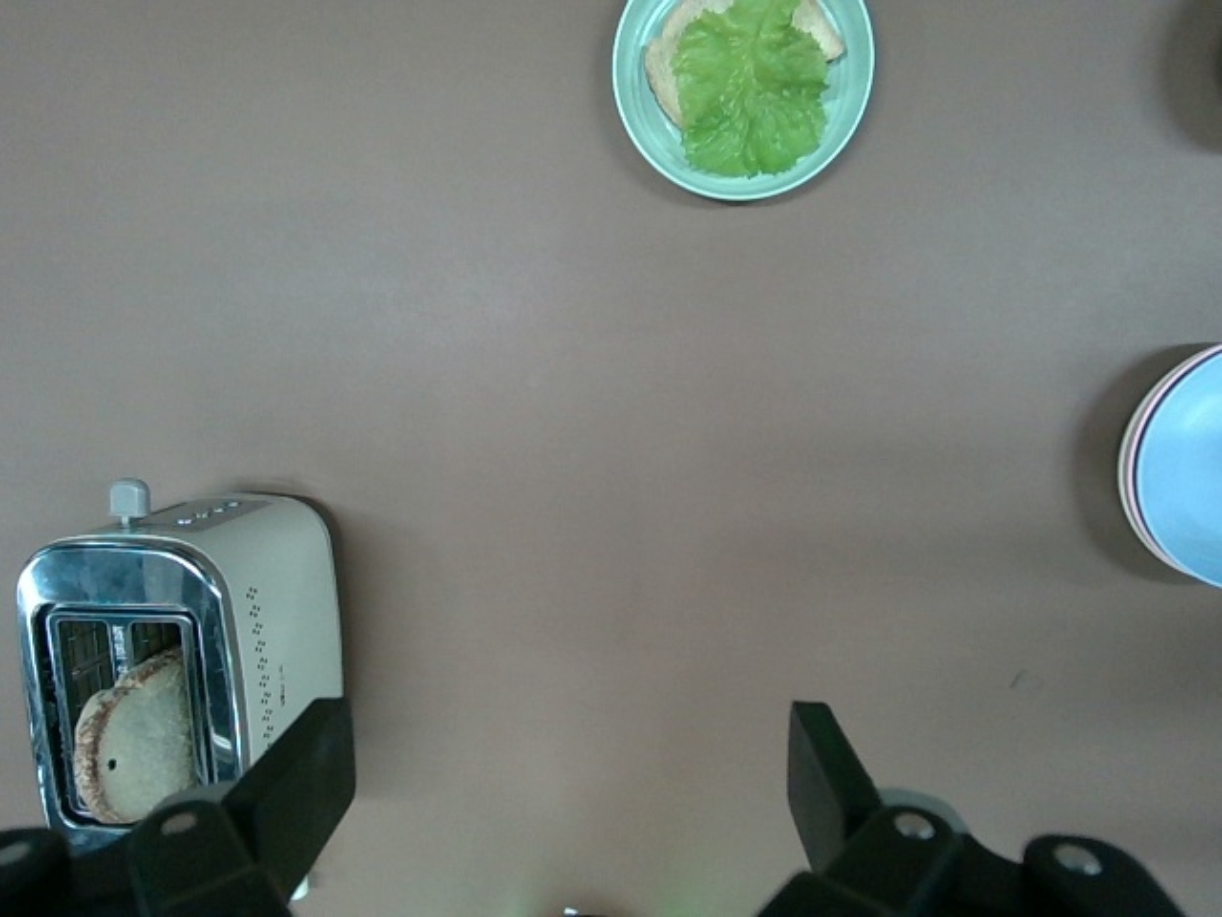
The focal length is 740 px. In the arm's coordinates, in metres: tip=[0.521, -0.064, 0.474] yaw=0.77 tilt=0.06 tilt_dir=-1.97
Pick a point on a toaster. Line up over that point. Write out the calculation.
Toaster: at (193, 652)
Where the gripper would land: (638, 476)
Offset right in the picture ≈ -0.293 m
Offset up in the picture ≈ -0.093 m
Picture right, in the arm's axes = (cos(yaw), sin(yaw)) = (cos(0.77), sin(0.77)) = (0.718, 0.696)
Picture up, in the arm's axes = (-sin(yaw), cos(yaw)) = (-0.696, 0.718)
Move = offset right · picture right + offset up · picture up = -0.293 · (0.718, 0.696) + (-0.093) · (-0.696, 0.718) = (-0.146, -0.271) m
New position = tip + move = (0.521, -0.064) + (-0.146, -0.271) = (0.375, -0.335) m
Distance to move = √((-0.146)² + (-0.271)²) = 0.308 m
Lined up already (within 0.02 m)? 0.308 ≥ 0.02, so no
